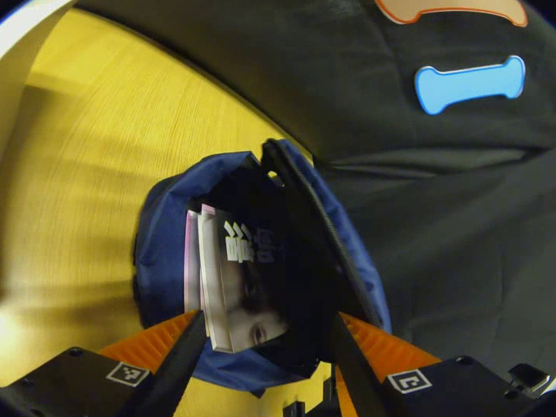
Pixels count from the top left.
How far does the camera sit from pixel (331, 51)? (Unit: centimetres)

I'd say 29.6 cm.

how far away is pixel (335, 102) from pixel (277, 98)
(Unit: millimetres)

My estimate is 110 mm.

